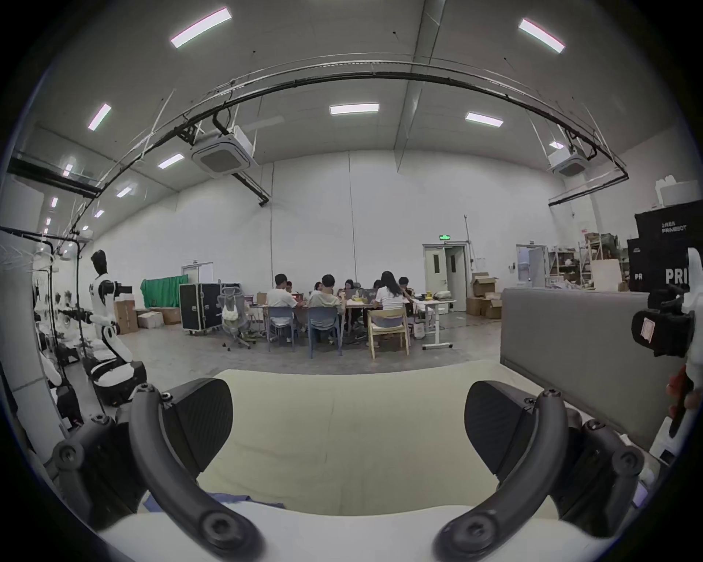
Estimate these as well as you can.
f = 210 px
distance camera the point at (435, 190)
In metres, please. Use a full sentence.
Measured from the camera, the point at (435, 190) is 5.95 m away.
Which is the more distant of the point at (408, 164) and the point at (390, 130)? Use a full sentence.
Out of the point at (408, 164) and the point at (390, 130), the one further from the camera is the point at (408, 164).
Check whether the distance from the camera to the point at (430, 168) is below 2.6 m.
no
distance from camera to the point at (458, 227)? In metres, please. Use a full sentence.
The point at (458, 227) lies at roughly 5.93 m from the camera.
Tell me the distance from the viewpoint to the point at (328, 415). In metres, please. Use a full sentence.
The distance from the camera to the point at (328, 415) comes out to 0.83 m.
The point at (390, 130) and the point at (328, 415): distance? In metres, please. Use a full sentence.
Measured in 3D, the distance from the point at (390, 130) to the point at (328, 415) is 6.74 m.
